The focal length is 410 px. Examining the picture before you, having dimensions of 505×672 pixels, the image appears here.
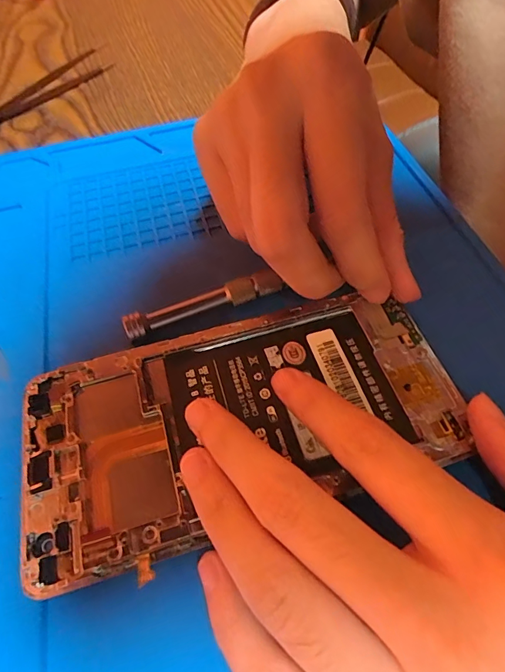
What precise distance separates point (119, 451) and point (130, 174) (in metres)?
0.153

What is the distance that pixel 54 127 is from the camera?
0.253 metres

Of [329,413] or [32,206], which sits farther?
[32,206]

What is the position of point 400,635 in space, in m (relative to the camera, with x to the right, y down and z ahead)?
(0.029, 0.059, 0.080)

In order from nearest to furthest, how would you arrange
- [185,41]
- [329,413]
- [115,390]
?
[329,413]
[115,390]
[185,41]

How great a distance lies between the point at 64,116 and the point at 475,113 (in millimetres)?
250

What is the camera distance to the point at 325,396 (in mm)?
123

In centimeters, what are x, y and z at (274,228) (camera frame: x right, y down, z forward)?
(0.6, -3.1, 12.0)

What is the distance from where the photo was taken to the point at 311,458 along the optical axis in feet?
0.418

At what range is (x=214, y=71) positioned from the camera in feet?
0.918

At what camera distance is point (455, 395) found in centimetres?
13.9

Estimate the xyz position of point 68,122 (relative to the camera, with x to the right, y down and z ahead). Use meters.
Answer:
(-0.115, -0.133, 0.256)

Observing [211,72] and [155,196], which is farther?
[211,72]

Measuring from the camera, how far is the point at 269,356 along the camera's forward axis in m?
0.149

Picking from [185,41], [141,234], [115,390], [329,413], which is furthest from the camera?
[185,41]

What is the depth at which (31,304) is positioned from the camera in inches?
7.03

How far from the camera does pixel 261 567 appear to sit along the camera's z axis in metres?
0.092

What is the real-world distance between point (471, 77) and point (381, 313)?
0.572 ft

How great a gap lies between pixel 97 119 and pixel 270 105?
184 mm

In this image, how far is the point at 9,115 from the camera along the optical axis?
0.845 ft

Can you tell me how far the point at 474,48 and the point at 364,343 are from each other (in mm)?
196

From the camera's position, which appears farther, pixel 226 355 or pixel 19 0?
pixel 19 0

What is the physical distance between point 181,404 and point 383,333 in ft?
0.253
